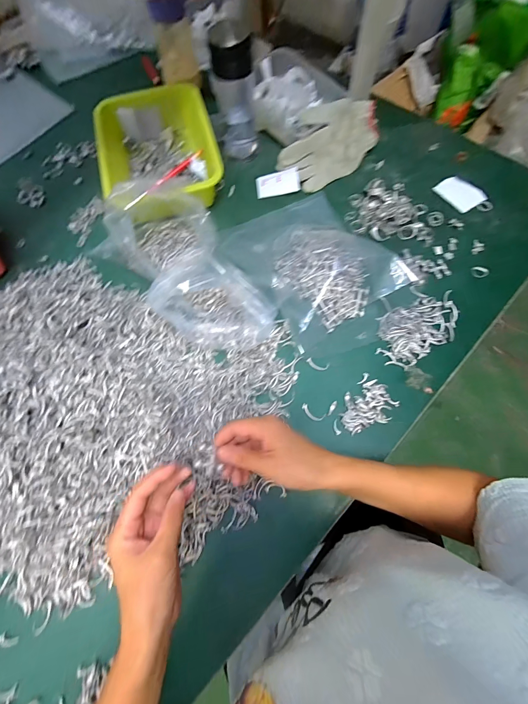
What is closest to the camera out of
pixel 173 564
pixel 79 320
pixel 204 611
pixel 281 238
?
pixel 173 564

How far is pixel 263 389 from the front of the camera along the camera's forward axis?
0.435 metres

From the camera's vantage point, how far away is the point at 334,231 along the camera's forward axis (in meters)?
0.520

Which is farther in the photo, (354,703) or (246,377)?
(246,377)

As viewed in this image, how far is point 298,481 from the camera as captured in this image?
28.3 cm

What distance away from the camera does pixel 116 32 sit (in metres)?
0.715

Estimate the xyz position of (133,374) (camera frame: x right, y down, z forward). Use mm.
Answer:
(-181, 31, 427)

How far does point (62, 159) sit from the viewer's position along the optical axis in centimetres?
60.9

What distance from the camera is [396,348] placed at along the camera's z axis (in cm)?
44.6

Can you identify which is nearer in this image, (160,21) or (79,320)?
(79,320)

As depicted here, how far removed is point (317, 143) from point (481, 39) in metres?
1.019

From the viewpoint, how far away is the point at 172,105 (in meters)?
0.575

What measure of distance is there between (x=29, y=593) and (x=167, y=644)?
0.753ft

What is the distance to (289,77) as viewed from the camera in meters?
0.617

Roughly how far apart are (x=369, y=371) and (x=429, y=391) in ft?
0.280

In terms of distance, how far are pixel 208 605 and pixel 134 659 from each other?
0.133 m

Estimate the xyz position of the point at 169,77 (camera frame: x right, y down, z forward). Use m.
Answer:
(-0.195, -0.567, 0.634)

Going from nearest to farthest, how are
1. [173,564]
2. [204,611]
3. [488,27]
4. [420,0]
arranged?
[173,564] < [204,611] < [488,27] < [420,0]

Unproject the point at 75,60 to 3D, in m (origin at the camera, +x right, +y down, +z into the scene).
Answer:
(-0.437, -0.676, 0.713)

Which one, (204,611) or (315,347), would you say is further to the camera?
(315,347)

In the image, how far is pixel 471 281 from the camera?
1.584ft

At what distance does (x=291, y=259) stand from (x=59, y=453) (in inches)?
16.83

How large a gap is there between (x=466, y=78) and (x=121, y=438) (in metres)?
1.615
